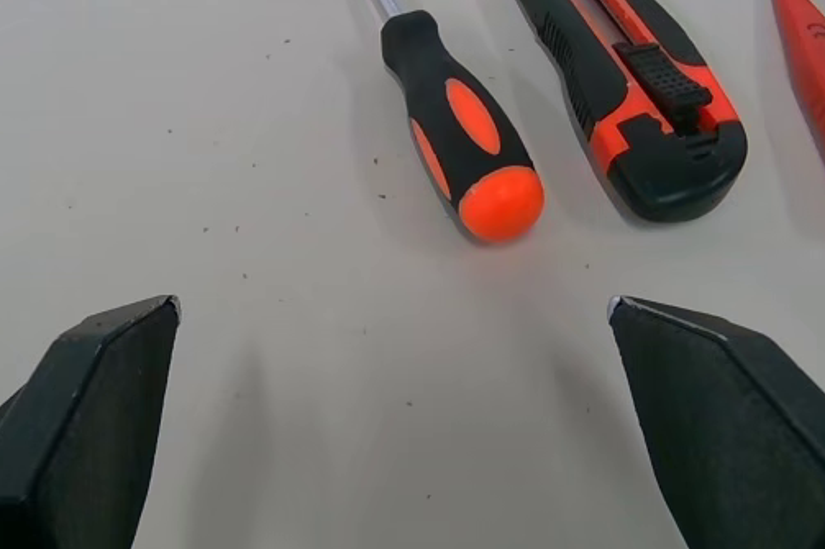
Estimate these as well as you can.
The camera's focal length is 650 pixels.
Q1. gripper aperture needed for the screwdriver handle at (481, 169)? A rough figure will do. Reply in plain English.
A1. Measured across, the screwdriver handle at (481, 169) comes to 23 millimetres.

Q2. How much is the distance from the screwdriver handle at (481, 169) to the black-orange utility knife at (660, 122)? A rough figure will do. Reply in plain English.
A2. The vector from the screwdriver handle at (481, 169) to the black-orange utility knife at (660, 122) has a length of 53 millimetres.

